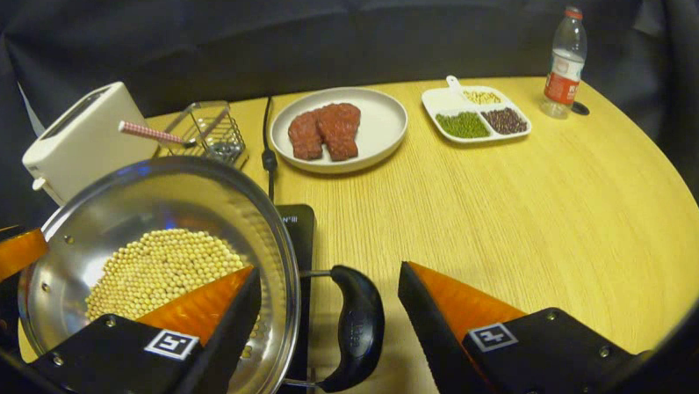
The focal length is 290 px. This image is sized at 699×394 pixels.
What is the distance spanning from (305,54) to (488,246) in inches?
18.26

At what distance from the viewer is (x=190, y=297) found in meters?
0.109

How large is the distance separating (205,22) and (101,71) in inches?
10.91

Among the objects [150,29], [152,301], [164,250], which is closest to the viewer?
[152,301]

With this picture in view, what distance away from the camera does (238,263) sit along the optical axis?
213 mm

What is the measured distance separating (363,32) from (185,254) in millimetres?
477

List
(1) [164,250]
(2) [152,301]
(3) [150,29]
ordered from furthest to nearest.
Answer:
(3) [150,29], (1) [164,250], (2) [152,301]

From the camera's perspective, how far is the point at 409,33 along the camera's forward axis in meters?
0.427

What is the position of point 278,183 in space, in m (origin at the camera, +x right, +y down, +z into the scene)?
(-0.095, -0.020, 0.371)

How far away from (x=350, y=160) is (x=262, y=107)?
25.3cm

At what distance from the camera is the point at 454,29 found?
1.369 ft

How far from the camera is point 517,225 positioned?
0.921 ft

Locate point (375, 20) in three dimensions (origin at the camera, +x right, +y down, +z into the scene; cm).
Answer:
(5.4, -34.5, 40.4)

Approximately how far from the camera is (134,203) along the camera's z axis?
0.225 meters

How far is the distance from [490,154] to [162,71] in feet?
2.033

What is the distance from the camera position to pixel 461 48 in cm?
45.2

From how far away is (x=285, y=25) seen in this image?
0.398 m

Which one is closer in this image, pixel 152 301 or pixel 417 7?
pixel 152 301

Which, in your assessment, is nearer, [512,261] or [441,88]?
[512,261]

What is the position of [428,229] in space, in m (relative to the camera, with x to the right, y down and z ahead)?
(0.086, 0.041, 0.299)

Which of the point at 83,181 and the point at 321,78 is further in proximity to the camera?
the point at 321,78

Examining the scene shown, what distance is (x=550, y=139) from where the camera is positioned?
0.364 meters

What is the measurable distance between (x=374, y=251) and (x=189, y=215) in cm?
18.8
